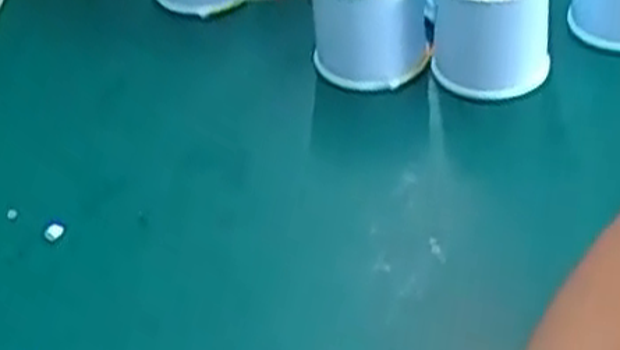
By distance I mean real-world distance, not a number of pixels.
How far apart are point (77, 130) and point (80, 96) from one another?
2.8cm

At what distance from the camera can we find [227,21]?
58.3 centimetres

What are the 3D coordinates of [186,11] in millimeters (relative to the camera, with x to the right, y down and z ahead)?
(-66, -87, 594)

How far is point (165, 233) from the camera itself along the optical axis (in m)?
0.447

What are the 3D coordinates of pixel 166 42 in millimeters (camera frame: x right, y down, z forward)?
(-76, -70, 585)

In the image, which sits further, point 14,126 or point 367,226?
point 14,126

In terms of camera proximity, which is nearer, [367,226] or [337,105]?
[367,226]

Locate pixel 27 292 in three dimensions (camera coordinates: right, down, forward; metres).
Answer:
(-0.111, 0.046, 0.436)

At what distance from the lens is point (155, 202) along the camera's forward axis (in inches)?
18.27

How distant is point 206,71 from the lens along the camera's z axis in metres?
0.549

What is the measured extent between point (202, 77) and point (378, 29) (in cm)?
9.4

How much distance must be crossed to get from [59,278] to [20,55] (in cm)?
17.0

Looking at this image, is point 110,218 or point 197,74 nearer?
point 110,218

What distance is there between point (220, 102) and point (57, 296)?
12.6 cm

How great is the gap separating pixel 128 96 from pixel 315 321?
19.0 centimetres

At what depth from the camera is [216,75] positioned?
0.542 m

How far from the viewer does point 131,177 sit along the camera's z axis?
1.563 feet

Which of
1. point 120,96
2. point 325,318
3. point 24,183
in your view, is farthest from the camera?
point 120,96

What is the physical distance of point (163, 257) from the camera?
1.422ft

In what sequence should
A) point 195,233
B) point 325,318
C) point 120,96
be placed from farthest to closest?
point 120,96 > point 195,233 > point 325,318

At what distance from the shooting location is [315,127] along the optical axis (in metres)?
0.496

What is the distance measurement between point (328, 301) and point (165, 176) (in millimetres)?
107

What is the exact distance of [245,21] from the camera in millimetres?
578
